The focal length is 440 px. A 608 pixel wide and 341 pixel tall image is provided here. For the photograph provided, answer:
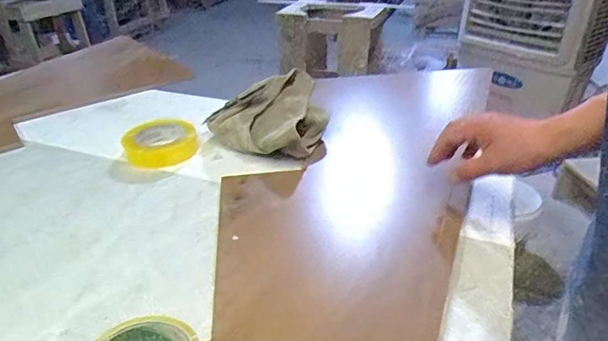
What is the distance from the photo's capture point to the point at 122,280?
49.9 centimetres

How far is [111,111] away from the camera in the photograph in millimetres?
931

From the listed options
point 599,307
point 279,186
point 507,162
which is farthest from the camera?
point 279,186

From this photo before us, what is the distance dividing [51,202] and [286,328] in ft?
1.34

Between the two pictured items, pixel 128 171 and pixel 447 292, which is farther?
pixel 128 171

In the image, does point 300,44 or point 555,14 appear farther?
point 300,44

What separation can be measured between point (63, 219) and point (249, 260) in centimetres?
27.8

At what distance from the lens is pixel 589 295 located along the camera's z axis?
23.4 centimetres

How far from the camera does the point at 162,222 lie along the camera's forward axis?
591mm

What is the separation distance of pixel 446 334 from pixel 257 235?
9.71 inches

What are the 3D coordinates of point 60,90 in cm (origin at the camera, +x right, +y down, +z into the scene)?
(-57.4, -19.0, 104.6)

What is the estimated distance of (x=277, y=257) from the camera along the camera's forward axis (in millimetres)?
522

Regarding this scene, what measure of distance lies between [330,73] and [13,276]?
2.58m

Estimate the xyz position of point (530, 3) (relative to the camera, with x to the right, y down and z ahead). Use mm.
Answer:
(1140, -840, 2228)

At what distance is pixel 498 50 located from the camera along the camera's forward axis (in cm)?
238.2

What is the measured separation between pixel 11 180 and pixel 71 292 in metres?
0.30

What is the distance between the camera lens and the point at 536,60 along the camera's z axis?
7.404 feet

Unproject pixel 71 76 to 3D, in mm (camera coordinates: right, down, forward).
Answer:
(-572, -230, 1088)

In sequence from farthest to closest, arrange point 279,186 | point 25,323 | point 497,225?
point 279,186 > point 497,225 > point 25,323

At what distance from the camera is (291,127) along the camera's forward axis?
670 millimetres

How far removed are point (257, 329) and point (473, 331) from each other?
0.683 feet

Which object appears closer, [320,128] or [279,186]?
[279,186]

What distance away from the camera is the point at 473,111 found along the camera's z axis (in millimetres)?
2719
